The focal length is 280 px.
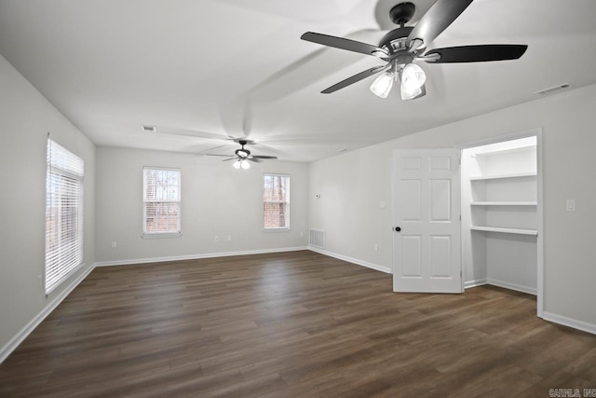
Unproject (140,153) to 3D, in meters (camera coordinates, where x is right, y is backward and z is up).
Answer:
(-3.52, -6.33, 1.02)

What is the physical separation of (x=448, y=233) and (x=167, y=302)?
4117 mm

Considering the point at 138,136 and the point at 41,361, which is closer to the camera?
the point at 41,361

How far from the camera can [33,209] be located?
9.84 feet

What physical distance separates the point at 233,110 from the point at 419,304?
352 centimetres

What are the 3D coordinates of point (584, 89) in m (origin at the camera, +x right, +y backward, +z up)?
(3.00, -2.98, 1.15)

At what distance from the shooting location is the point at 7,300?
2490 mm

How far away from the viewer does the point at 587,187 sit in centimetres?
297

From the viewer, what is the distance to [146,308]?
361 cm

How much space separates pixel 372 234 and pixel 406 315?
259cm

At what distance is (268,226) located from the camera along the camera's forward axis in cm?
782

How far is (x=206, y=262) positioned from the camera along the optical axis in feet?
21.1

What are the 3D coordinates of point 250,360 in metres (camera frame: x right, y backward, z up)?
(-0.40, -2.42, -1.37)

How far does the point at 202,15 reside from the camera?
6.08 ft

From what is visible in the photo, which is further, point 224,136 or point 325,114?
point 224,136

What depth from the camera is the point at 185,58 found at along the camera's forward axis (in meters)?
2.39

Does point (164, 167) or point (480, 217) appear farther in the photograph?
point (164, 167)

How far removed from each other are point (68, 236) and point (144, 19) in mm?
3781

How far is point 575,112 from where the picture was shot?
10.0ft

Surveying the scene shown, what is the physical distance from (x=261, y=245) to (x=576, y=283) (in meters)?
6.11

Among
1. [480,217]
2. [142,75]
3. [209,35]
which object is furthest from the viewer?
[480,217]

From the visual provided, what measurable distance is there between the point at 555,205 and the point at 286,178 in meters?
5.87

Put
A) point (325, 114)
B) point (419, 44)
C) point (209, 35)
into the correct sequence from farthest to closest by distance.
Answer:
1. point (325, 114)
2. point (209, 35)
3. point (419, 44)
